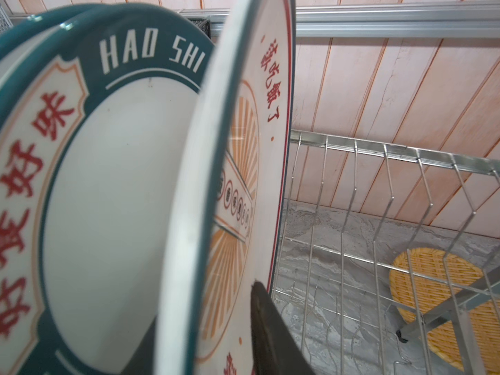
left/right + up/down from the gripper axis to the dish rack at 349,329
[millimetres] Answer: 225 right, 319 down
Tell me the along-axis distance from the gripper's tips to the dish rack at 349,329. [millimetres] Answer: 165
